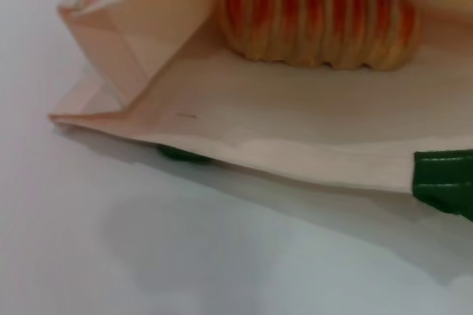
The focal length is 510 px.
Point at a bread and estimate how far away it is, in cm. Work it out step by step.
Pixel: (346, 34)
Edge pixels: (225, 35), (419, 35)
Apparent size = 419 - 225 = 194 px
Real size ~ 12.5 cm
Depth = focal length * real size / apparent size = 510 * 12.5 / 194 = 32.9 cm
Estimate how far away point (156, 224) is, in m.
0.268
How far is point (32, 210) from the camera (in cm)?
26.5
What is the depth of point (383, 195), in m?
0.295
